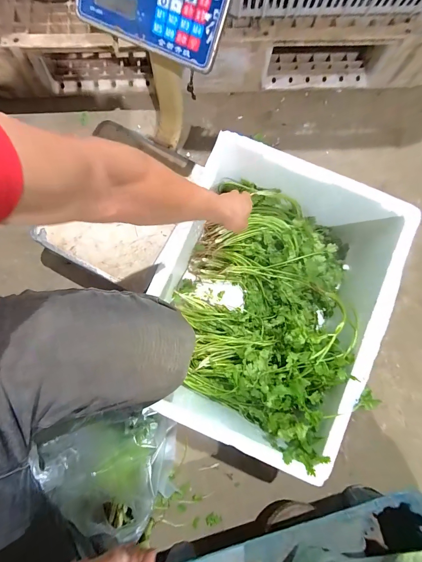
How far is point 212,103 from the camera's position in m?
0.801

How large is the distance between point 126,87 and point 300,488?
1.088m

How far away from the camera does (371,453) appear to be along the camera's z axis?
26.52 inches

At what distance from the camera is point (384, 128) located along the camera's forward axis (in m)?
0.803

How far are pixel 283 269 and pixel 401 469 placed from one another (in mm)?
519

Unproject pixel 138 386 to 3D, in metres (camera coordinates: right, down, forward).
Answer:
(-0.085, 0.123, 0.333)

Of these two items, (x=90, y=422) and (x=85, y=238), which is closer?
(x=90, y=422)

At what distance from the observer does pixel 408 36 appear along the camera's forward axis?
0.703 metres

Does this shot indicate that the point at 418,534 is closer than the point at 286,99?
Yes

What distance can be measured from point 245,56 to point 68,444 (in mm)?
906

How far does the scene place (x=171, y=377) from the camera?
0.341 m

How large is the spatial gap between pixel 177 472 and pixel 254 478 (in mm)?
175

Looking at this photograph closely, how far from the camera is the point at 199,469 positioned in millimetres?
649

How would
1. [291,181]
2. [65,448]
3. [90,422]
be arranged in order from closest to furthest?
[65,448] → [90,422] → [291,181]

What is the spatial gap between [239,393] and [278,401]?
0.242ft

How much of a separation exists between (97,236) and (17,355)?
36.9 cm

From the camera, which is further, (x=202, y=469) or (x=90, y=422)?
(x=202, y=469)

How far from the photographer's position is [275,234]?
2.152 ft

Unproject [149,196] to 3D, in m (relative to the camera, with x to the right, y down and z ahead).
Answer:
(-0.075, -0.103, 0.355)

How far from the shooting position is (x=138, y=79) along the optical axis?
2.573 feet

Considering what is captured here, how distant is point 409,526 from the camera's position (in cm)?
55.0

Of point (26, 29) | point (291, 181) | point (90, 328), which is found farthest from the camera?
point (26, 29)

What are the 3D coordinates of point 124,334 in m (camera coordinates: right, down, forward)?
(-0.099, 0.061, 0.325)
